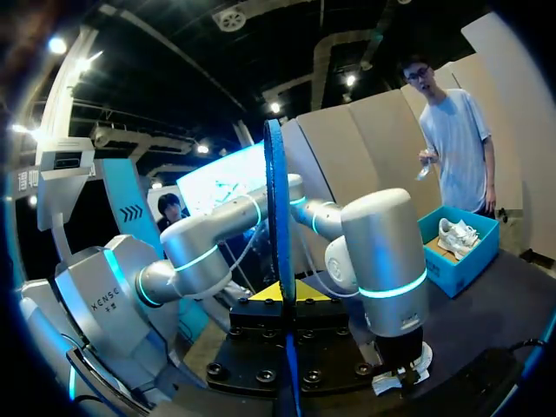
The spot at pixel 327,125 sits 1.8 m from the camera.
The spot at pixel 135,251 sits 0.4 m from the camera.
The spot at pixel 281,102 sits 4.0 m from the camera.
